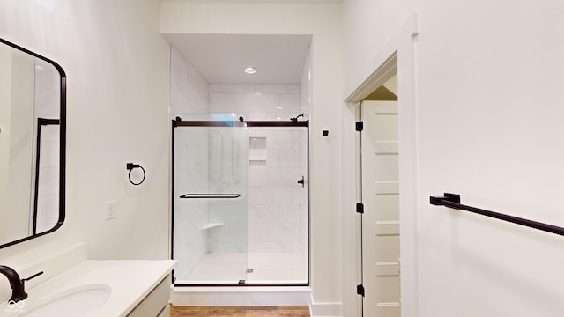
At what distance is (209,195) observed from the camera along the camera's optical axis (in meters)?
2.87

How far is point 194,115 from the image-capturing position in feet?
9.89

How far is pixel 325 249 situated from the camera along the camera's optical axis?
2205mm

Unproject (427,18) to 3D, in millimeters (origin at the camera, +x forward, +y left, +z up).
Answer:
(951, -575, 554)

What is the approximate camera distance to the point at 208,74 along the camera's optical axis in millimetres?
3383

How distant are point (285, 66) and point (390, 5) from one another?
1896 mm

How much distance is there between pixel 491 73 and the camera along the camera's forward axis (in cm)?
67

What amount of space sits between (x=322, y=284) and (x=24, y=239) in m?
2.04

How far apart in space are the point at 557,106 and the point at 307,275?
244 centimetres

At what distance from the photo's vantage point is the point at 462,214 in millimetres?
790

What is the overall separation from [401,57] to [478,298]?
0.97 metres

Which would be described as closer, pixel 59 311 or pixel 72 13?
pixel 59 311

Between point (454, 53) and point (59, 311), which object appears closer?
point (454, 53)

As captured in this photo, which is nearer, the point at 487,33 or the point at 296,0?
the point at 487,33

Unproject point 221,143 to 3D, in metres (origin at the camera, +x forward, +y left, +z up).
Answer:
(2.90, 0.73, 0.19)

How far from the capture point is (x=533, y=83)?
557mm

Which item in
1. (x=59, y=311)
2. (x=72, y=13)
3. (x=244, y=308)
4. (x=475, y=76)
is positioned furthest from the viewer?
(x=244, y=308)

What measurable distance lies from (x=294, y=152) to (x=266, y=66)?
1335mm

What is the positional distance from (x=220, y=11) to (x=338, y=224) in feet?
7.46

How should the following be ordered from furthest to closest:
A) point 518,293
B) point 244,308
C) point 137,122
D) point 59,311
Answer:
point 244,308
point 137,122
point 59,311
point 518,293

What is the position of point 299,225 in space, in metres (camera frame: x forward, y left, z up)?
(3.67, -0.26, -1.03)

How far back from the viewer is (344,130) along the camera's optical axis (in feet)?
7.11

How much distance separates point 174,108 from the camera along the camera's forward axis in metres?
2.64
